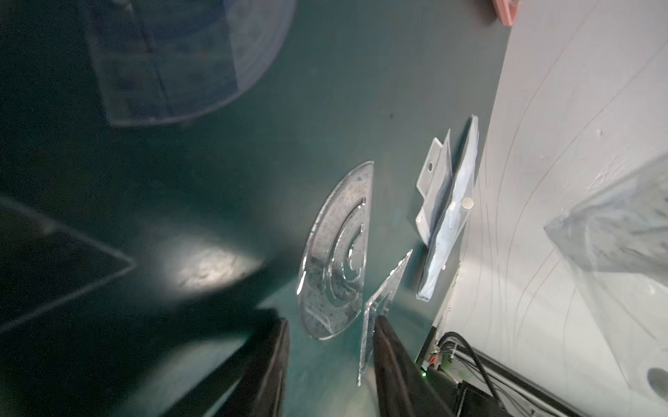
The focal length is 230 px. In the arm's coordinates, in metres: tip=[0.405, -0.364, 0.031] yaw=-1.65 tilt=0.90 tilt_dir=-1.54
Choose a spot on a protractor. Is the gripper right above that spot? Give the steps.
Protractor: at (336, 259)
Spot straight below the gripper: (301, 312)
Gap right in the picture ≈ 0.025 m
Gap up in the picture ≈ 0.013 m
Picture right, in the arm's axes = (cos(yaw), sin(yaw)) = (cos(-1.65), sin(-1.65)) = (-0.079, -0.997)
Picture up, in the arm's axes = (-sin(yaw), cos(yaw)) = (0.997, -0.079)
Move = gap right × picture right + gap up × picture up = 0.025 × (-0.079, -0.997) + 0.013 × (0.997, -0.079) = (0.011, -0.026) m
New position = tip + move = (0.405, -0.364) + (0.011, -0.026) = (0.416, -0.390) m
Distance to move = √(0.011² + (-0.026)²) = 0.028 m
Lined up (within 0.02 m)? 0.028 ≥ 0.02, so no
